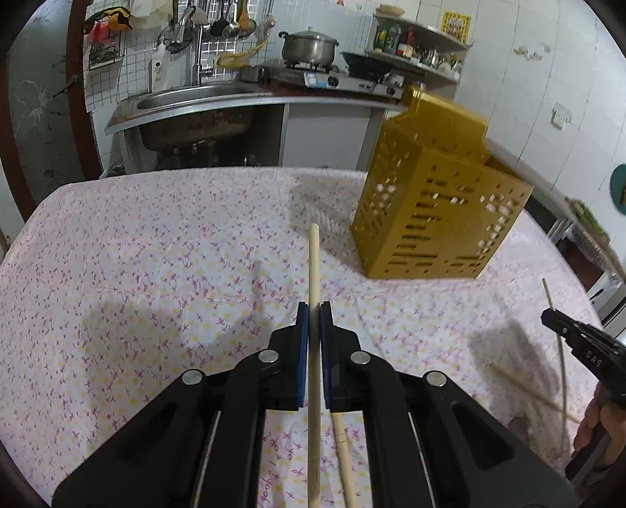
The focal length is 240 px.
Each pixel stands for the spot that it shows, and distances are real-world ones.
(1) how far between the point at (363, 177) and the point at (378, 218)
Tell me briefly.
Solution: 17.6 cm
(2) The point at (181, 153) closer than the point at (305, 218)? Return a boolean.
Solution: false
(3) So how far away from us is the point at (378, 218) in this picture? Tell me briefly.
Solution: Depth: 20.5 cm.
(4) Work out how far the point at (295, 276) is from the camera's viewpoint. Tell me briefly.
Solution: Depth: 21.0 cm.
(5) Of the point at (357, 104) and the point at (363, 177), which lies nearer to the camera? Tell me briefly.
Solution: The point at (363, 177) is closer to the camera.
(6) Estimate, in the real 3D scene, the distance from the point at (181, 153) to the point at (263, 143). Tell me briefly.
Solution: Approximately 40.1 cm.
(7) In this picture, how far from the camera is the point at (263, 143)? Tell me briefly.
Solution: Around 97.8 cm.
